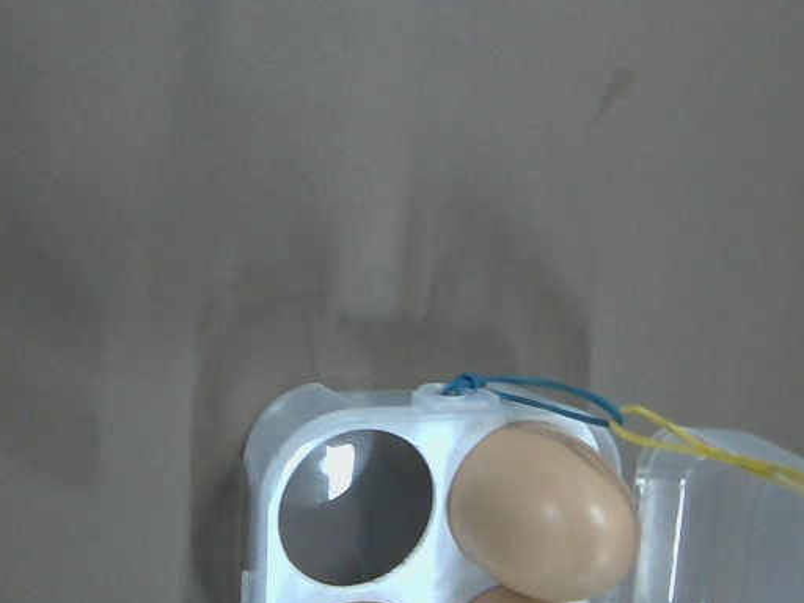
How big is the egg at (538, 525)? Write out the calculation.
Real size ≈ 4.1 cm
Endpoints: (495, 579), (598, 452)
Apparent size = √((598 − 495)² + (579 − 452)²) = 164 px
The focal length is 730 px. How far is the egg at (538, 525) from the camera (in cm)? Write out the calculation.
Distance from the camera = focal length × real size ÷ apparent size = 730 × 4.1 ÷ 164 = 18.2 cm
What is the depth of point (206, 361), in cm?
20.0
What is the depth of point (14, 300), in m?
0.18
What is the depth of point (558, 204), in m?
0.23
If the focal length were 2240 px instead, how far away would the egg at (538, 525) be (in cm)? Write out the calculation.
Distance from the camera = focal length × real size ÷ apparent size = 2240 × 4.1 ÷ 164 = 56.0 cm
